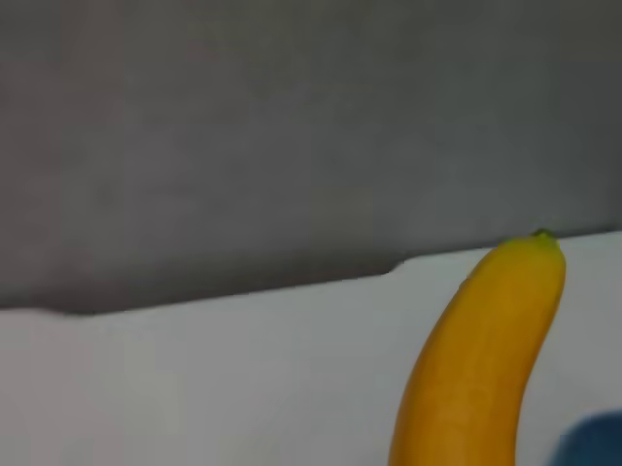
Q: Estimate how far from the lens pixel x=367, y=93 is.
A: 51.5 centimetres or so.
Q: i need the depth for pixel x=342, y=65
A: Pixel x=342, y=65 sits about 49.2 centimetres away.
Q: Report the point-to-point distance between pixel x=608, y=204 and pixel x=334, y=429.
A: Around 48.8 centimetres.
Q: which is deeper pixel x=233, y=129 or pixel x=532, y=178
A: Pixel x=532, y=178 is deeper.
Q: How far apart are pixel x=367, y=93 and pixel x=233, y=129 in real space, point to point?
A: The distance is about 12.4 centimetres.
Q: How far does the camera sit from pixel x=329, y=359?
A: Its depth is about 47.6 centimetres.
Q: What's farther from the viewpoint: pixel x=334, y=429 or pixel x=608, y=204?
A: Pixel x=608, y=204 is further.
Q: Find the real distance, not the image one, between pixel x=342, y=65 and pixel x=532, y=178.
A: They're about 27.1 centimetres apart.
